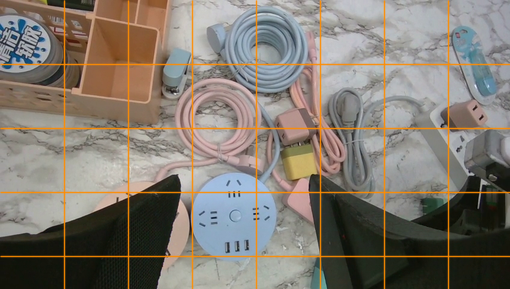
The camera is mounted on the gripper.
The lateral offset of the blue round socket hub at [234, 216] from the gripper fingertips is 2.0 cm left.
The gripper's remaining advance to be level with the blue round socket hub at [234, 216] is 5.9 cm.
